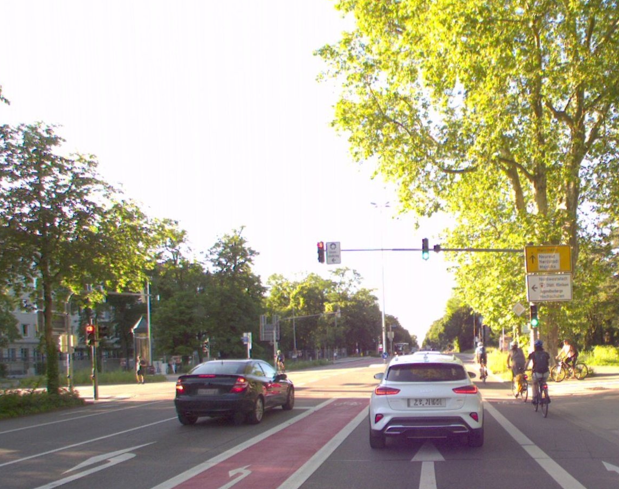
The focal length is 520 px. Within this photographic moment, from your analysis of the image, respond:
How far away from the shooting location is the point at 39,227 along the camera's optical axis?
1976cm

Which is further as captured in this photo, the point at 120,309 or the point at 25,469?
the point at 120,309

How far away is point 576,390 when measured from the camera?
1505 cm

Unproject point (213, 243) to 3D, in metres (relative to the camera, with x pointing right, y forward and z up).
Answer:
(-10.28, 65.35, -0.23)

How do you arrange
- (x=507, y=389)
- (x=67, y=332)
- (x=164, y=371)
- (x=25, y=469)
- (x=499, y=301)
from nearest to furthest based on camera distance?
(x=25, y=469) → (x=507, y=389) → (x=499, y=301) → (x=67, y=332) → (x=164, y=371)

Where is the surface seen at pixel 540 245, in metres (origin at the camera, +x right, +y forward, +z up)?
(10.64, 22.88, 0.12)

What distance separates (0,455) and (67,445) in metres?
0.96

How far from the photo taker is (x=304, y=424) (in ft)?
36.3

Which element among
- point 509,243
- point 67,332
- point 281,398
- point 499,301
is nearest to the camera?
point 281,398

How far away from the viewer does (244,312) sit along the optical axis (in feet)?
219

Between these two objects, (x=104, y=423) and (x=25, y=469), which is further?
(x=104, y=423)

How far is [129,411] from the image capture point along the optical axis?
16.6 metres

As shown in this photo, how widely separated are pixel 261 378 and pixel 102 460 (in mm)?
4322

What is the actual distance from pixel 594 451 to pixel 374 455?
3.29m

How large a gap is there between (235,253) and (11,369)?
113ft

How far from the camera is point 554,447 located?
7096 millimetres

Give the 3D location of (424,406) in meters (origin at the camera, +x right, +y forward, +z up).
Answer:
(1.63, 7.13, -2.26)

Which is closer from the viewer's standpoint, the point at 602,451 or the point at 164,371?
the point at 602,451

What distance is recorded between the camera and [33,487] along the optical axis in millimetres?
6664

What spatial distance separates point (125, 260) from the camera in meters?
23.7

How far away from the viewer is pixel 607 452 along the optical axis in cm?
643

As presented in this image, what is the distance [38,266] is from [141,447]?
13.6 meters

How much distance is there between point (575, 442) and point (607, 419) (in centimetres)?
257
